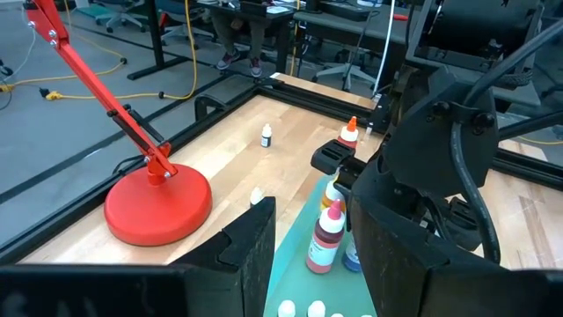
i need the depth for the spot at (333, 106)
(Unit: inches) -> 29.4 in.
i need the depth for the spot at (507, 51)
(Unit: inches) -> 8.1 in.
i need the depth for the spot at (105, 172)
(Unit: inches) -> 67.6 in.
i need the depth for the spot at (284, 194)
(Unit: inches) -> 19.1 in.
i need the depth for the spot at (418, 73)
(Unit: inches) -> 8.7 in.
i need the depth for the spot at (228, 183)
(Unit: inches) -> 19.3 in.
